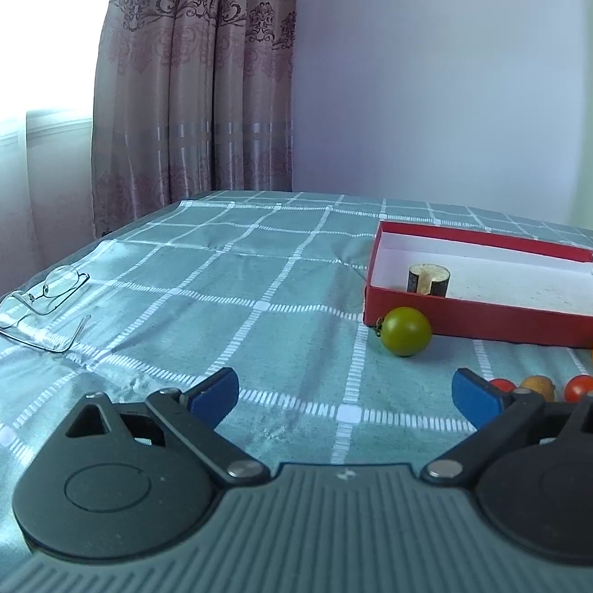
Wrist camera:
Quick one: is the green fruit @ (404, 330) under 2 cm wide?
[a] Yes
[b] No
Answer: b
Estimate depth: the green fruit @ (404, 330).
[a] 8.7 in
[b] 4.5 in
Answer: a
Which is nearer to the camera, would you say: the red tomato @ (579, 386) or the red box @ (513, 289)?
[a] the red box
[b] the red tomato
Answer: b
